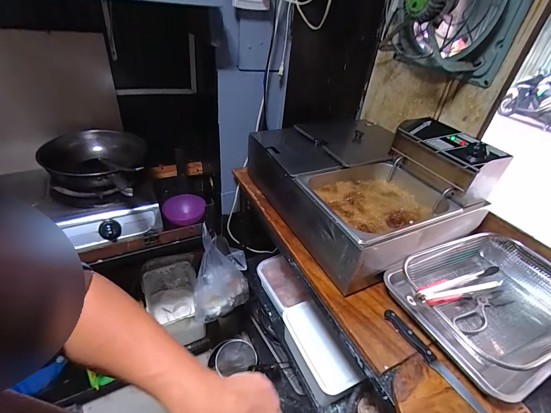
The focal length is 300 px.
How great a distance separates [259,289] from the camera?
1126mm

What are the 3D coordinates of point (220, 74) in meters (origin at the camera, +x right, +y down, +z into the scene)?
(-0.171, -0.409, 0.919)

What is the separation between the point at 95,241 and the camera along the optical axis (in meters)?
0.864

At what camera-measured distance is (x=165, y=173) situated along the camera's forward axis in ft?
4.113

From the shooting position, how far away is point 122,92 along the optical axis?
42.26 inches

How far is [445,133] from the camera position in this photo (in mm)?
774

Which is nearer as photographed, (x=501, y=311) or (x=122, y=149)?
(x=501, y=311)

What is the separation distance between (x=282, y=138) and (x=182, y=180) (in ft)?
2.019

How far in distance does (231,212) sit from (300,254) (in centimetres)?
51.7

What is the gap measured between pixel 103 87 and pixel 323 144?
0.825 meters

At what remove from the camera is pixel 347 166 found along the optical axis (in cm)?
80.9

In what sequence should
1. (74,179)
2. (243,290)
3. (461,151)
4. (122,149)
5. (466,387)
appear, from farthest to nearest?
(243,290) > (122,149) > (74,179) > (461,151) > (466,387)

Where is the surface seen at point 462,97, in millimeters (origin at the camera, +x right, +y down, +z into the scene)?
(522, -304, 828)

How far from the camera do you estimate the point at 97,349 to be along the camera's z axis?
0.325 meters

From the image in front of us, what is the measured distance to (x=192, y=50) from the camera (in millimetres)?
888

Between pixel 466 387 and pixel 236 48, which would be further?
pixel 236 48

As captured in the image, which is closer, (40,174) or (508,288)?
(508,288)

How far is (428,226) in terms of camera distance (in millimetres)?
645

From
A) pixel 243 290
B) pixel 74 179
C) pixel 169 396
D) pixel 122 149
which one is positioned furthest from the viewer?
pixel 243 290

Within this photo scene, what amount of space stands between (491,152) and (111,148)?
45.03 inches

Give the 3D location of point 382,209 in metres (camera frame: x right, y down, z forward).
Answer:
(0.269, 0.009, 0.742)

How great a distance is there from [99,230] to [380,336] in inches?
31.20

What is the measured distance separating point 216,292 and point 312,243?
49.6cm
